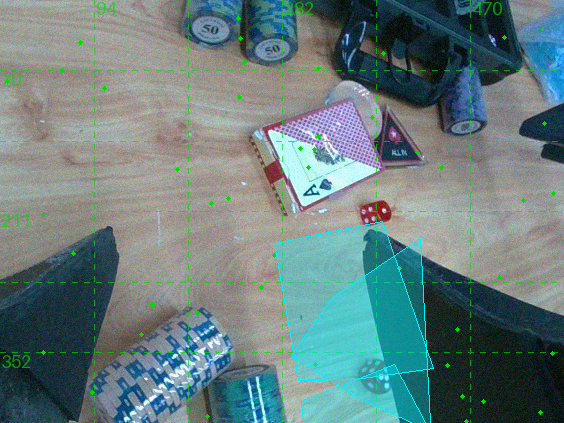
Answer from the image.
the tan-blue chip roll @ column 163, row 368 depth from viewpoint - 8 in.
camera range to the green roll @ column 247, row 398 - 9 in.
